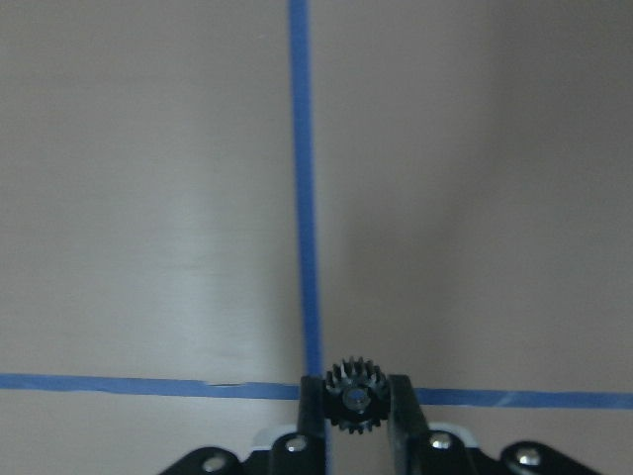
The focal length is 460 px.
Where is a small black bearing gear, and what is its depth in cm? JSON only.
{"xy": [357, 386], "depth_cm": 14.5}
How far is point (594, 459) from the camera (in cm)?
25.7
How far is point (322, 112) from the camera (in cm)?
23.5
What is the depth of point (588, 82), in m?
0.22
